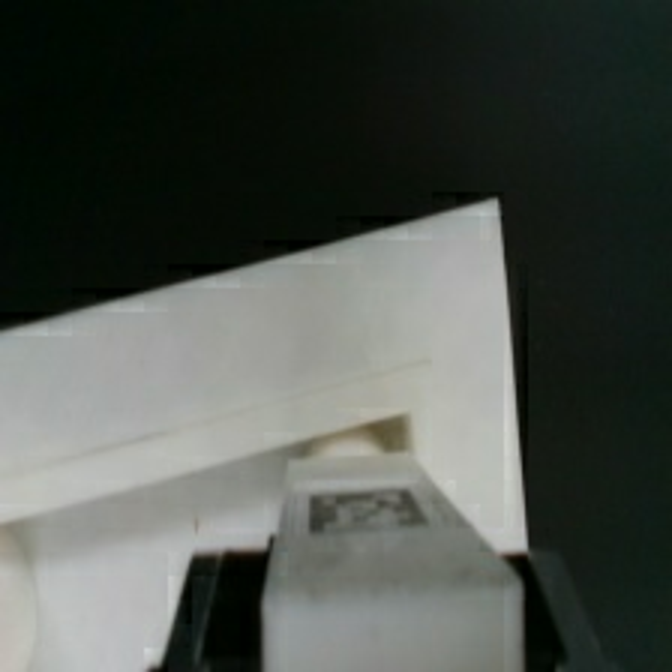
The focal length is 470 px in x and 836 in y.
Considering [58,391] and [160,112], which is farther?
[160,112]

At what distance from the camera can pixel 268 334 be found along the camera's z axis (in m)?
0.119

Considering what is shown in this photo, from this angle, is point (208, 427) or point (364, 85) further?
point (364, 85)

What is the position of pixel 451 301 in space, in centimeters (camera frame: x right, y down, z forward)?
(2.8, -0.4, 11.9)

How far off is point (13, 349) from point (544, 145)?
150 millimetres

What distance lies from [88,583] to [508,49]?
6.19 inches

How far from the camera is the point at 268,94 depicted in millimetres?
144

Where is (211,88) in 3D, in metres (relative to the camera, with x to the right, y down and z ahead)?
(-0.039, -0.041, 0.144)

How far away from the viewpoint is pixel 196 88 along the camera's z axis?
14.4 centimetres

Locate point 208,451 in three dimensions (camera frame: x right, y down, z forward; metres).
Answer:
(-0.033, 0.017, 0.119)

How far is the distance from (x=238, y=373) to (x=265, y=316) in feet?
0.035

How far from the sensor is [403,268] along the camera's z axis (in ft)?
0.390

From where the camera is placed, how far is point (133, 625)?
14.6 centimetres

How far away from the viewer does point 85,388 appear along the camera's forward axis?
0.118 metres

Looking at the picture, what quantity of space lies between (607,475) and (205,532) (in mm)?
126

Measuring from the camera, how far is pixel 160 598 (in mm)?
146

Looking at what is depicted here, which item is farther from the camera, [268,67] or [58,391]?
[268,67]

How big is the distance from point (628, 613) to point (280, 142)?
139 mm

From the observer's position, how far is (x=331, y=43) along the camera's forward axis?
14.4 cm

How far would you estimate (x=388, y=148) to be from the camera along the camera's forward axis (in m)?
0.145

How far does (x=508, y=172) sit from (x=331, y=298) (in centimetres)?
6.4
